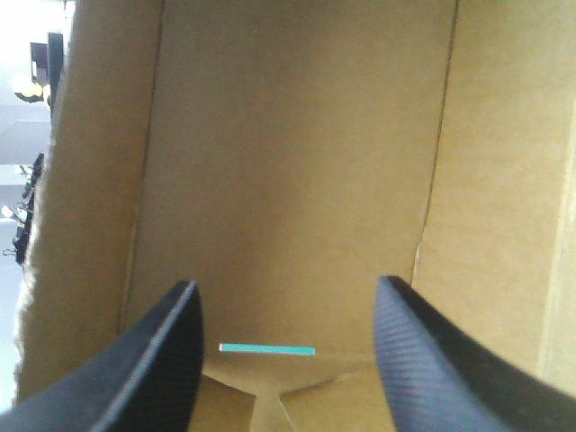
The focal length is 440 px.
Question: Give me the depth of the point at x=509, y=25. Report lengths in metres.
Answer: around 0.230 m

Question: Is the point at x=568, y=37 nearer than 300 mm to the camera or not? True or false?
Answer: true

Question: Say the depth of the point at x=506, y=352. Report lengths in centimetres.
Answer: around 23.7 cm

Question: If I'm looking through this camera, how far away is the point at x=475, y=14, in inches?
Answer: around 9.8 in

